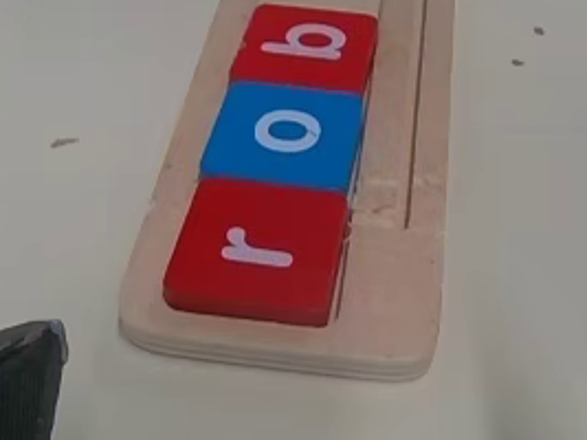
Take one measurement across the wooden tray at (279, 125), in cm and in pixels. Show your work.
Real span ~ 6.1 cm
Edges: (181, 116), (446, 141)
Span in pixels = sqrt((446 - 181)**2 + (141 - 116)**2) = 266 px
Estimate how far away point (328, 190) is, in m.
0.178
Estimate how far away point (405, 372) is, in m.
0.160
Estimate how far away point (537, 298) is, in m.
0.174
